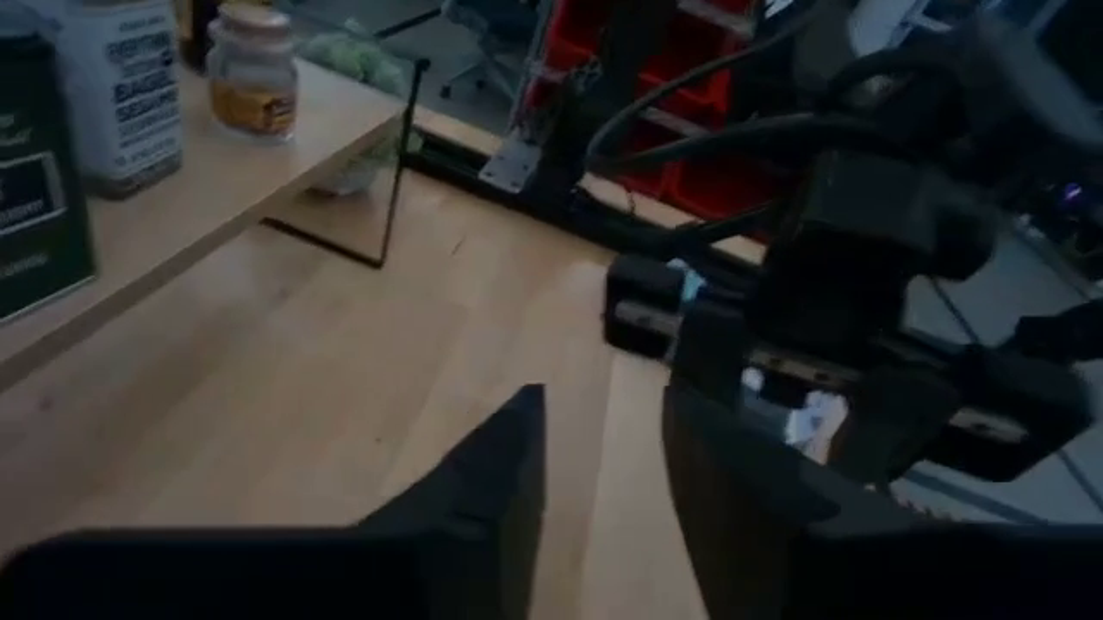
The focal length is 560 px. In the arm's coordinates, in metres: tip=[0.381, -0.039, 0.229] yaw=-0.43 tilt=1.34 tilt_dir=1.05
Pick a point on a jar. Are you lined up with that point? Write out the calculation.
Jar: at (250, 59)
Spot straight below the gripper: below the image
Error right in the image ≈ -0.158 m
Error up in the image ≈ 0.206 m
Image right, in the arm's axes = (cos(yaw), sin(yaw)) = (cos(-0.43), sin(-0.43)) = (0.909, -0.417)
Image up, in the arm's axes = (-sin(yaw), cos(yaw)) = (0.417, 0.909)
Move = error right * image right + error up * image up = -0.158 * (0.909, -0.417) + 0.206 * (0.417, 0.909) = (-0.058, 0.253) m
Target = tip + move = (0.381, -0.039) + (-0.058, 0.253) = (0.323, 0.214) m
Length of the move = sqrt((-0.058)^2 + 0.253^2) = 0.260 m
Lined up (within 0.02 m)? 0.260 >= 0.02, so no
